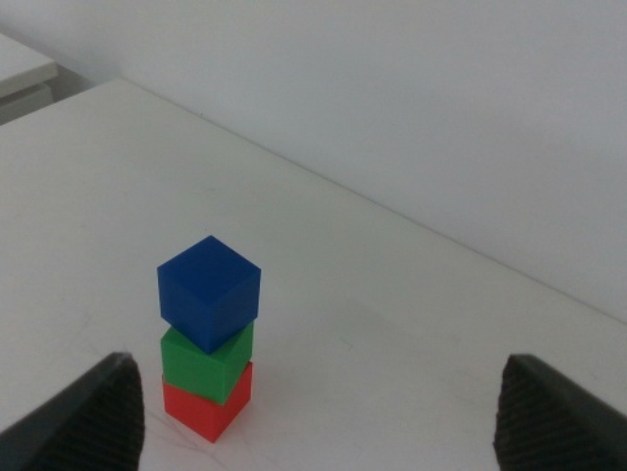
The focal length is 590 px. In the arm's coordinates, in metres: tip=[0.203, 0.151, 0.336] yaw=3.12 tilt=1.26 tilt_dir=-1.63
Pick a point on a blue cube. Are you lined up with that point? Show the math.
Blue cube: at (209, 279)
Going straight down, the gripper lands: below the picture
Gap right in the picture ≈ -0.044 m
Gap up in the picture ≈ 0.215 m
Picture right, in the arm's axes = (cos(yaw), sin(yaw)) = (cos(3.12), sin(3.12)) = (-1.000, 0.022)
Picture up, in the arm's axes = (-sin(yaw), cos(yaw)) = (-0.022, -1.000)
Move = gap right · picture right + gap up · picture up = -0.044 · (-1.000, 0.022) + 0.215 · (-0.022, -1.000) = (0.039, -0.216) m
Target = tip + move = (0.203, 0.151) + (0.039, -0.216) = (0.242, -0.065) m
Distance to move = √(0.039² + (-0.216)²) = 0.219 m
Lined up (within 0.02 m)? 0.219 ≥ 0.02, so no
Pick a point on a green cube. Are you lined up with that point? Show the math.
Green cube: at (201, 373)
Going straight down, the gripper lands: below the picture
Gap right in the picture ≈ -0.044 m
Gap up in the picture ≈ 0.197 m
Picture right, in the arm's axes = (cos(yaw), sin(yaw)) = (cos(3.12), sin(3.12)) = (-1.000, 0.022)
Picture up, in the arm's axes = (-sin(yaw), cos(yaw)) = (-0.022, -1.000)
Move = gap right · picture right + gap up · picture up = -0.044 · (-1.000, 0.022) + 0.197 · (-0.022, -1.000) = (0.040, -0.198) m
Target = tip + move = (0.203, 0.151) + (0.040, -0.198) = (0.243, -0.047) m
Distance to move = √(0.040² + (-0.198)²) = 0.202 m
Lined up (within 0.02 m)? 0.202 ≥ 0.02, so no
